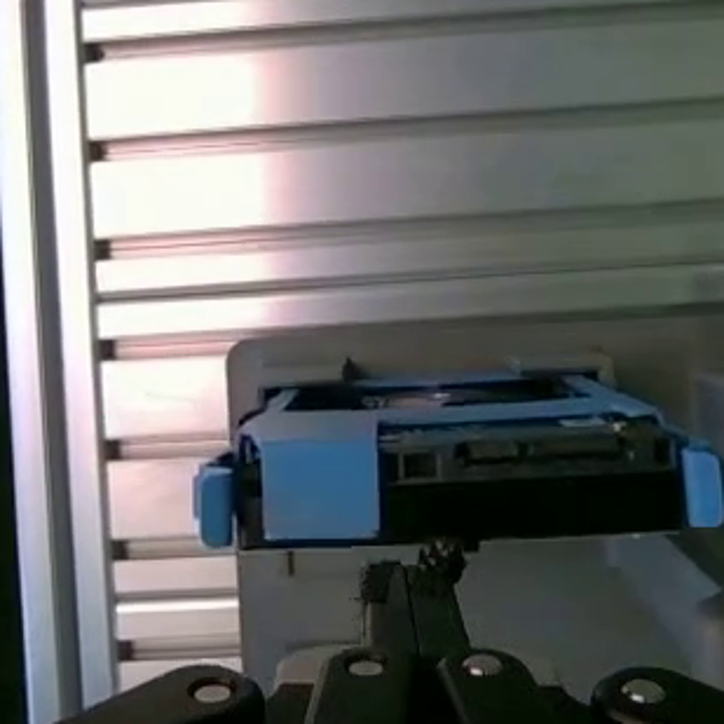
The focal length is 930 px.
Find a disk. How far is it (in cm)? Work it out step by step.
Pixel: (458, 460)
Edges: (203, 469), (716, 454)
Span in pixels = sqrt((716 - 203)**2 + (469 - 454)**2) = 513 px
Actual span ~ 11.1 cm
Distance = focal length * actual span / span in pixels = 930 * 11.1 / 513 = 20.1 cm
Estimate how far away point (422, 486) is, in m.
0.210
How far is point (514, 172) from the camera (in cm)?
36.4
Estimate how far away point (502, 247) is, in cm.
36.4
